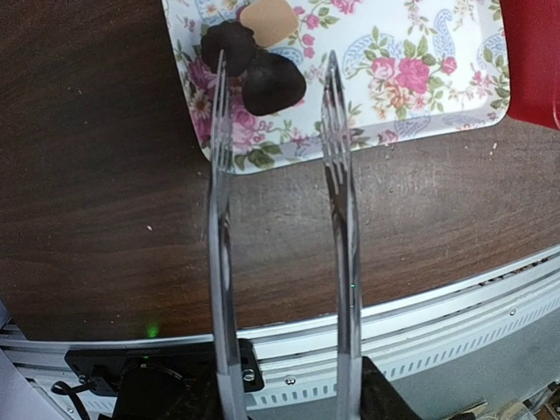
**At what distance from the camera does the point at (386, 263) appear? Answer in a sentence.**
The distance from the camera to the point at (386, 263) is 22.1 cm.

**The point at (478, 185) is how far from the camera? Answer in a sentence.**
Judging by eye, the point at (478, 185) is 20.3 cm from the camera.

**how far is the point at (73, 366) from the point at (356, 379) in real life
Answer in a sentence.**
Measured point to point, the point at (356, 379) and the point at (73, 366) are 30.0 cm apart.

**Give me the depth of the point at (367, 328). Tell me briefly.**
The depth of the point at (367, 328) is 24.7 cm.

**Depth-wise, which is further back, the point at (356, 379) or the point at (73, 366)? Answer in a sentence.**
Measured from the camera, the farther of the point at (356, 379) and the point at (73, 366) is the point at (73, 366).

